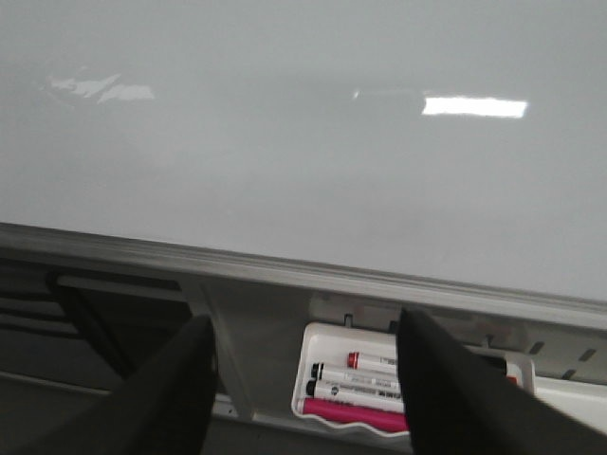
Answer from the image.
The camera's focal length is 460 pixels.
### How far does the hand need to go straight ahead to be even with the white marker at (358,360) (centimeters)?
Roughly 24.3 centimeters ahead of the tips.

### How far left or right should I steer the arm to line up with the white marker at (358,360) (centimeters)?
4.9 centimeters right, more or less.

